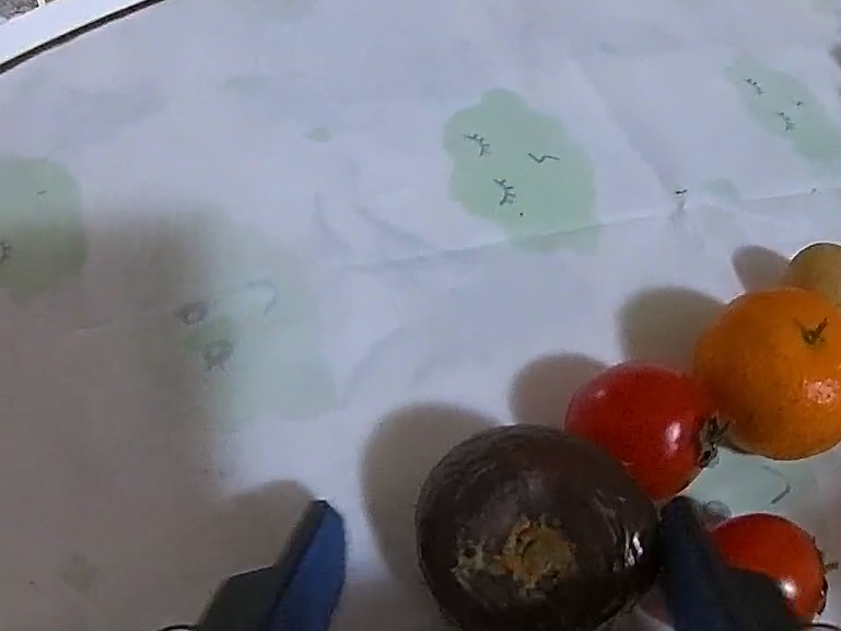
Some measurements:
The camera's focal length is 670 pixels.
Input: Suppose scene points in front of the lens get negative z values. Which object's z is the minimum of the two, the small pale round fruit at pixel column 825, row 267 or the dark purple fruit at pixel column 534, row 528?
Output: the small pale round fruit
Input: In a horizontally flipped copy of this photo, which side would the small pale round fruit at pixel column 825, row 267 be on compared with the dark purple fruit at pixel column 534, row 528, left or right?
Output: left
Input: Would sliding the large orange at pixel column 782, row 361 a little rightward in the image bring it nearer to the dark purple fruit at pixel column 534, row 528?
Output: no
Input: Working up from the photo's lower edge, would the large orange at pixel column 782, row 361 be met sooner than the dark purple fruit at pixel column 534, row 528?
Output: no
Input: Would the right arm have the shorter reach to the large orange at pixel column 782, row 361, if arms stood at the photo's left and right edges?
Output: yes
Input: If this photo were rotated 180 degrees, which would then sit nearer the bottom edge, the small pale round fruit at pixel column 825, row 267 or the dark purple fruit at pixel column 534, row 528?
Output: the small pale round fruit
